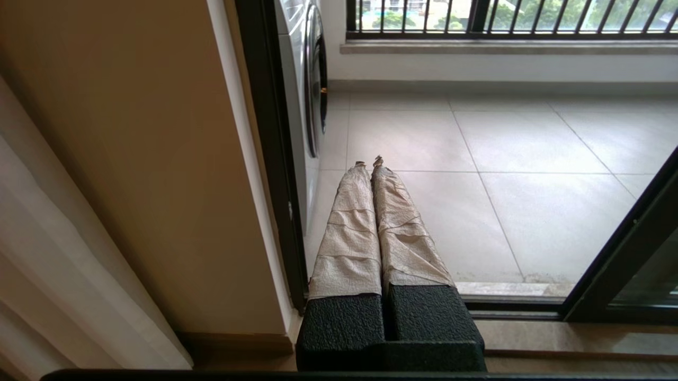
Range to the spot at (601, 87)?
about 2.3 metres

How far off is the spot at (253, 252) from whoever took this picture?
about 0.5 metres

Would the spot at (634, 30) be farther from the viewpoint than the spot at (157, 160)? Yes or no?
yes

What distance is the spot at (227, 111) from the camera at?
about 0.4 metres

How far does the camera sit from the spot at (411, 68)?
about 2.3 metres

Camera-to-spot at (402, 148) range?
about 1.9 metres

